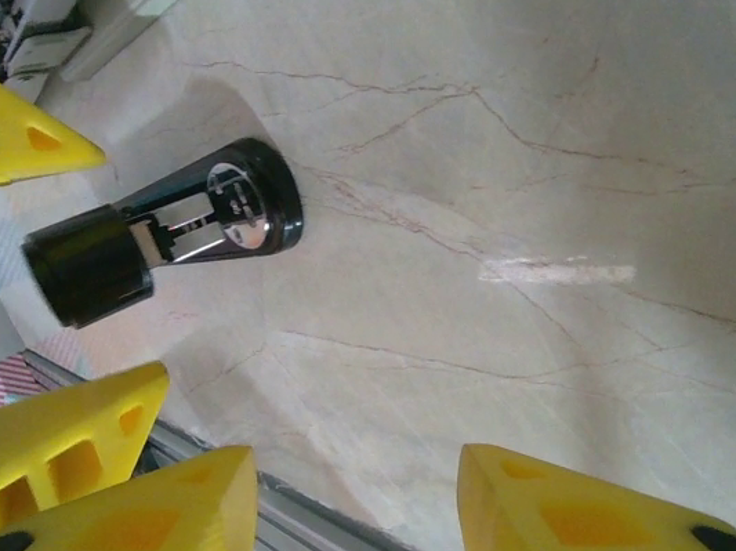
[request] Tell me if the spot at pixel [449, 124] is beyond 7 cm from the camera.
[reply] yes
[request] Tell me if the spot at pixel [249, 71] is beyond 33 cm from the camera.
[reply] no
[request] Tell me if the spot at pixel [278, 263] is beyond 8 cm from the camera.
[reply] yes
[request] Tell me if the spot at pixel [459, 234] is beyond 5 cm from the camera.
[reply] yes
